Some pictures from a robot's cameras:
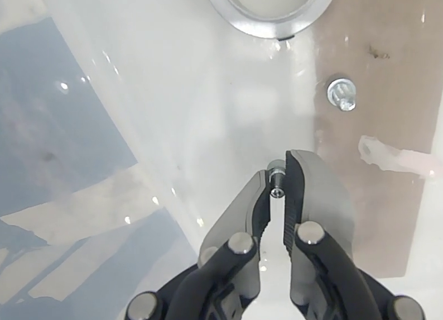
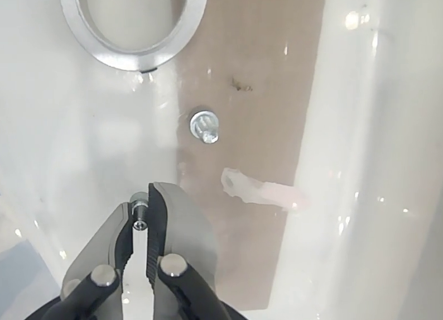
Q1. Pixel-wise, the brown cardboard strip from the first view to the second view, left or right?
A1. Left

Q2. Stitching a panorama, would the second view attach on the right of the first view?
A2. Yes

